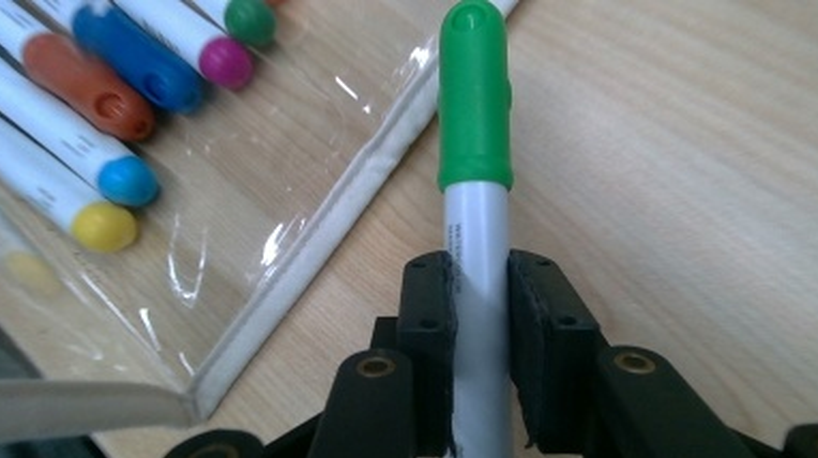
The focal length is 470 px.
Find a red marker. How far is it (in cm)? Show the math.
Pixel: (65, 69)
Edge pixels: (51, 91), (80, 51)
Size in pixels = √((80 − 51)² + (91 − 51)²) = 49 px
Actual size ≈ 1.5 cm
Distance = focal length × actual size / size in pixels = 470 × 1.5 / 49 = 14.4 cm
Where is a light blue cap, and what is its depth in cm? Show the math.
Pixel: (127, 185)
Edge pixels: (111, 200), (146, 165)
Size in pixels = √((146 − 111)² + (200 − 165)²) = 49 px
Actual size ≈ 1.4 cm
Distance = focal length × actual size / size in pixels = 470 × 1.4 / 49 = 13.4 cm
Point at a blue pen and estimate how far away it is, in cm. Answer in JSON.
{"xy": [110, 35], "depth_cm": 14.4}
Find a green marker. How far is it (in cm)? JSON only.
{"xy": [474, 90], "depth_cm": 9.7}
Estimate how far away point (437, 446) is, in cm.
7.6
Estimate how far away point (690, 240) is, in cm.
12.3
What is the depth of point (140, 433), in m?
0.13
